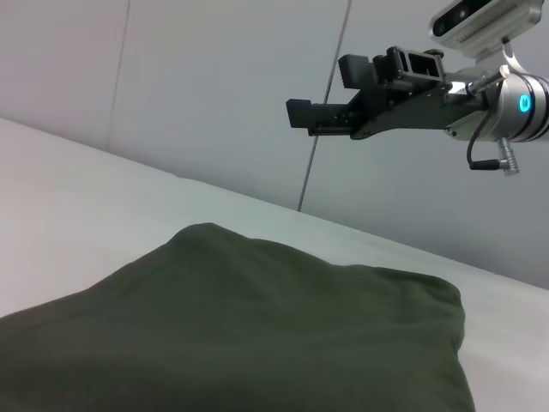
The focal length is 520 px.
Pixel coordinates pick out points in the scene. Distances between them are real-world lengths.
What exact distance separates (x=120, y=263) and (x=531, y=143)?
0.583 meters

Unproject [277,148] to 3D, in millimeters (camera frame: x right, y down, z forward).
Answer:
(14, -102, 866)

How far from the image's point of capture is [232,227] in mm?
623

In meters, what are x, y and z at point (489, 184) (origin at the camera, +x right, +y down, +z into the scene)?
(0.314, -0.036, 0.752)

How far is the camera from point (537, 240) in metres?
0.736

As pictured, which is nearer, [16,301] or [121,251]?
[16,301]

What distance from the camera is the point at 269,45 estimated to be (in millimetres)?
851

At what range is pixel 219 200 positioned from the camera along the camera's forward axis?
757 mm

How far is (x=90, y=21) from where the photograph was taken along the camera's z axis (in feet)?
3.163

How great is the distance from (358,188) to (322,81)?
178 millimetres

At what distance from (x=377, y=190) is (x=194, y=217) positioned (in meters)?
0.320

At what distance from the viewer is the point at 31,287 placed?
1.147 ft

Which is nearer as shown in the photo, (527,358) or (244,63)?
(527,358)

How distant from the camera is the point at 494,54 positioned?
0.412 m

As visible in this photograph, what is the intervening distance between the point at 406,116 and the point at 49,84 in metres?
0.858

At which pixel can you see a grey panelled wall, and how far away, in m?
[215, 104], 0.897 m

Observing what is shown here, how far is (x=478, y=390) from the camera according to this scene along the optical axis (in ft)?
1.184

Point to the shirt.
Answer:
[223,335]

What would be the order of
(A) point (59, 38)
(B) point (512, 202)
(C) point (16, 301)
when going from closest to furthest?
(C) point (16, 301)
(B) point (512, 202)
(A) point (59, 38)
